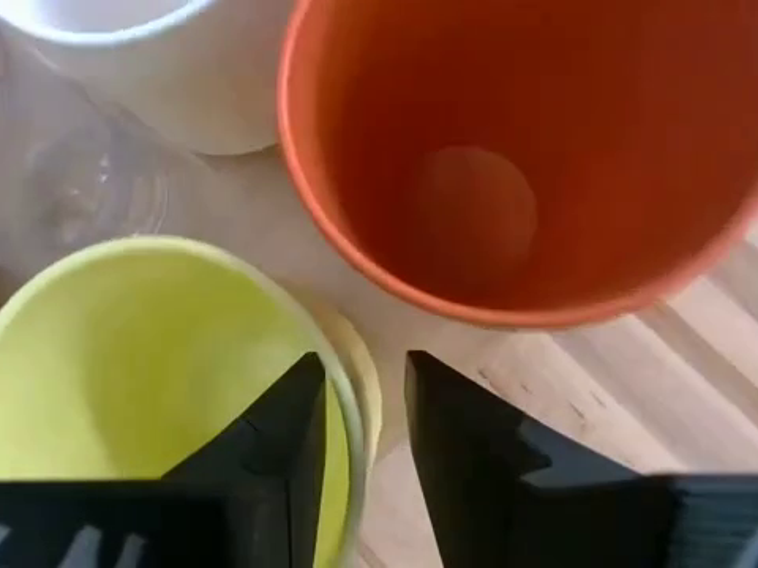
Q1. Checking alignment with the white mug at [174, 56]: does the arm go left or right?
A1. Left, no doubt.

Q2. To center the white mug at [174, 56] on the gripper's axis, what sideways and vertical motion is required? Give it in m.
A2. Go 0.044 meters to the left and 0.064 meters up.

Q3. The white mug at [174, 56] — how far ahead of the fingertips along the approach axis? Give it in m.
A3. I'd say 0.031 meters.

